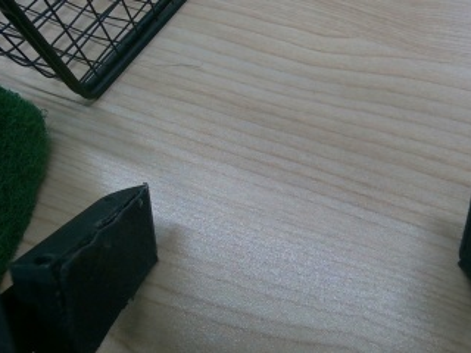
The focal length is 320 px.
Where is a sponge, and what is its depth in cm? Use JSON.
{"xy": [8, 136], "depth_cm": 9.4}
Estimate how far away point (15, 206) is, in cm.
9.7
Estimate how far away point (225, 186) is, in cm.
10.8
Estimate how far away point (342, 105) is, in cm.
12.2
